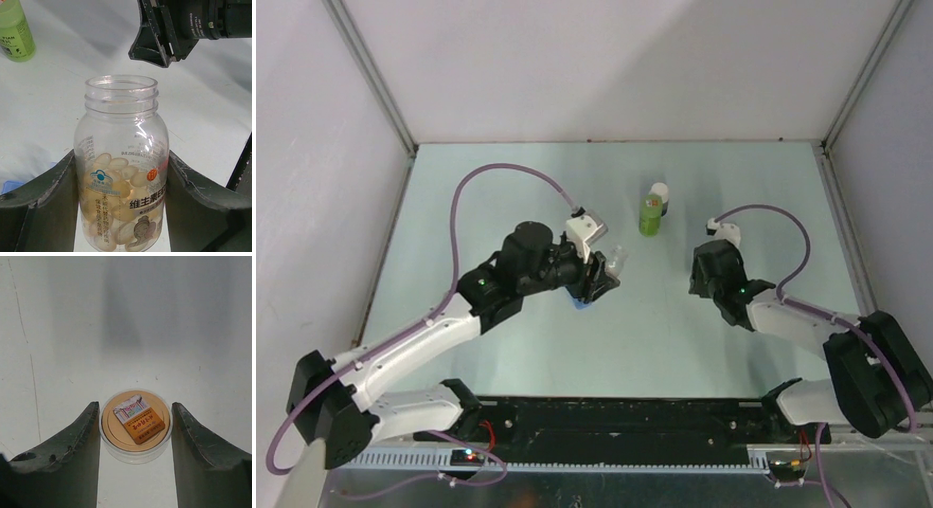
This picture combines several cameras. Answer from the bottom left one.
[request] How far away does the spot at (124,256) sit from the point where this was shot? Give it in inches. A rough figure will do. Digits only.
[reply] 7
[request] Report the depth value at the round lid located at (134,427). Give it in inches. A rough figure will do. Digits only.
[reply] 5
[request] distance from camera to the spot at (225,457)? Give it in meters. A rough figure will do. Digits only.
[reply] 0.07
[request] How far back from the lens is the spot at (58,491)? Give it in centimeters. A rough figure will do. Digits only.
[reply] 6
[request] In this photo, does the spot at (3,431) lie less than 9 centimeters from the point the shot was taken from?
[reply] no
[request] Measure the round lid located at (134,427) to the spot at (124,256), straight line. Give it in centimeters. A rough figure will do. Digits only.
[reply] 12
